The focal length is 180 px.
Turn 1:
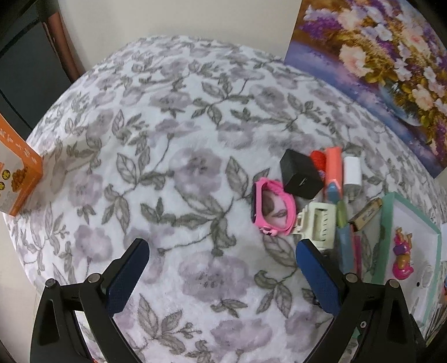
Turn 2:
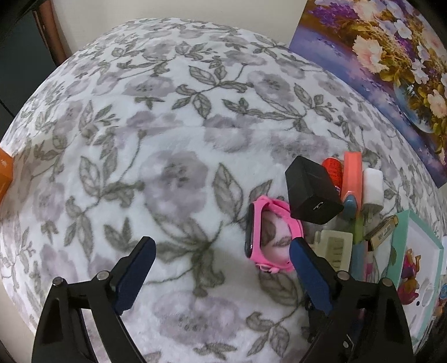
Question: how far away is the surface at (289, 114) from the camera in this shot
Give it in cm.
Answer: 20.2 centimetres.

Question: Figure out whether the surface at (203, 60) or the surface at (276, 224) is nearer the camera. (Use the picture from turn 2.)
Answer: The surface at (276, 224).

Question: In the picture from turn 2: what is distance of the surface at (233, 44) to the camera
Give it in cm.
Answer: 26.0 centimetres.

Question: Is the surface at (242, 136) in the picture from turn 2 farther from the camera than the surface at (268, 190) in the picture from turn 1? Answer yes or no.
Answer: No.

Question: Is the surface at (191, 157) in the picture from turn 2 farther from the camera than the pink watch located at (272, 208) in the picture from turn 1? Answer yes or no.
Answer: No.

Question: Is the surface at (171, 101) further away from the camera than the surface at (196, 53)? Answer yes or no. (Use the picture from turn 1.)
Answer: No.

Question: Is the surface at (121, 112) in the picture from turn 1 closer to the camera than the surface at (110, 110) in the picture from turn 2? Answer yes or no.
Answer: No.

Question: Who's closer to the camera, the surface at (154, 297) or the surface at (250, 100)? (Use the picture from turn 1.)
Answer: The surface at (154, 297).

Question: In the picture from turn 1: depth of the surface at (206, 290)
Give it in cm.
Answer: 16.1 centimetres.

